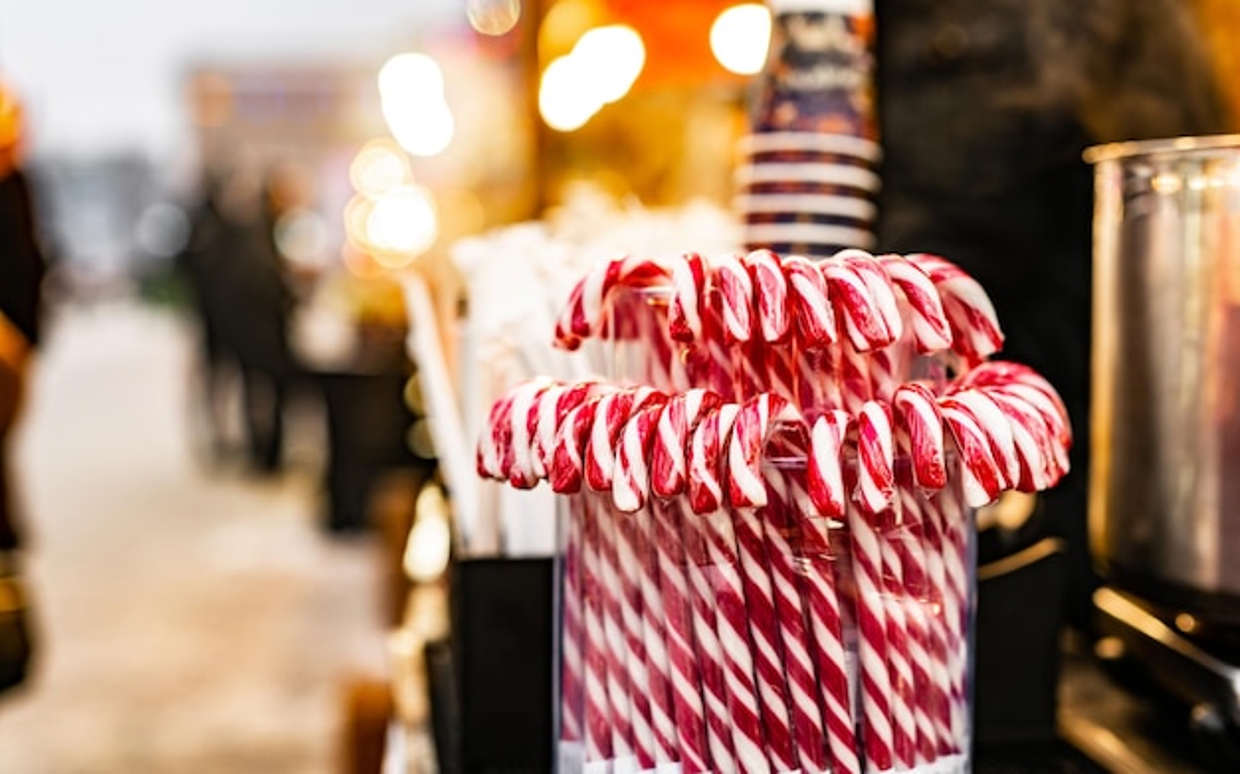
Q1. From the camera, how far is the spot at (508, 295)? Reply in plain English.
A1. The camera sees the spot at (508, 295) at a depth of 0.749 meters.

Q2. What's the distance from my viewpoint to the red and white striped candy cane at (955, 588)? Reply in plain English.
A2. From the lens, the red and white striped candy cane at (955, 588) is about 0.621 meters away.

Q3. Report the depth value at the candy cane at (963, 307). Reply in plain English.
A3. The z-distance from the camera to the candy cane at (963, 307) is 0.628 meters.

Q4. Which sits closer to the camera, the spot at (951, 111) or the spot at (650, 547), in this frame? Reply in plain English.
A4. In the comparison between the spot at (951, 111) and the spot at (650, 547), the closer to the camera is the spot at (650, 547).

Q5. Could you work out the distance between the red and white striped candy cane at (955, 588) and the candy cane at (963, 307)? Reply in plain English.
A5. The red and white striped candy cane at (955, 588) and the candy cane at (963, 307) sit about 0.092 meters from each other.

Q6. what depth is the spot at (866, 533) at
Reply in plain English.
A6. The distance between the lens and the spot at (866, 533) is 0.588 meters.

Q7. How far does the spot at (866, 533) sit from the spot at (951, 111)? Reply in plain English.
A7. Straight-line distance, the spot at (951, 111) to the spot at (866, 533): 0.348 meters.

